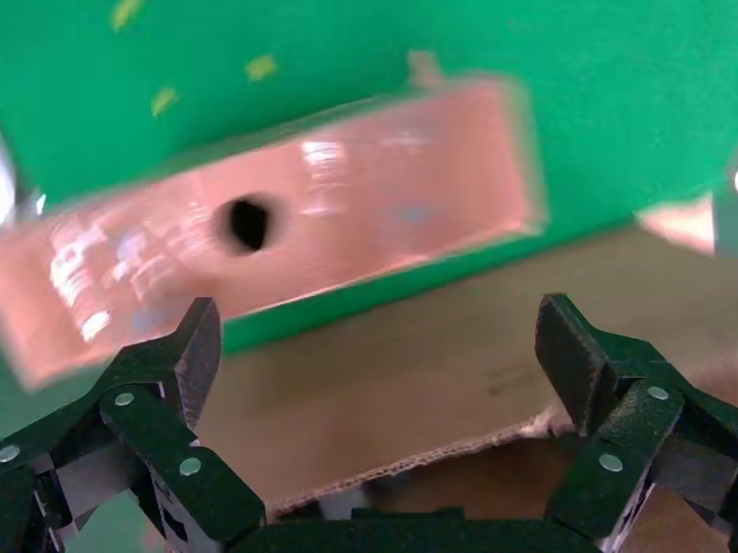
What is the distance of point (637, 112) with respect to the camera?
0.399m

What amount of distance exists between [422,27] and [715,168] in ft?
0.865

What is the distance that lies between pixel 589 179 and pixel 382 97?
180 mm

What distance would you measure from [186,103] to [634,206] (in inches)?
14.44

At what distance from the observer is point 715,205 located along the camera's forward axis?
42.6 centimetres

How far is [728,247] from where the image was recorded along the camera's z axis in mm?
439

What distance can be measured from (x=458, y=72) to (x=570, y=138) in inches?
4.09

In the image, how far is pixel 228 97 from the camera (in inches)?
14.64

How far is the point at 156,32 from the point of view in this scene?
0.354 meters

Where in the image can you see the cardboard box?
(258, 243)

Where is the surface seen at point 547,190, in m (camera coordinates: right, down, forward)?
(0.144, -0.070, 0.414)

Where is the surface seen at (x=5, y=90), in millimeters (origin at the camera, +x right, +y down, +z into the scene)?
(-270, -138, 360)

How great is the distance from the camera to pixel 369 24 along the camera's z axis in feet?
1.192

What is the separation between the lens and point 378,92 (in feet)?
1.240

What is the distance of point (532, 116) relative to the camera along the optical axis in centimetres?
39.3

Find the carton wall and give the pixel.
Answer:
(454,368)
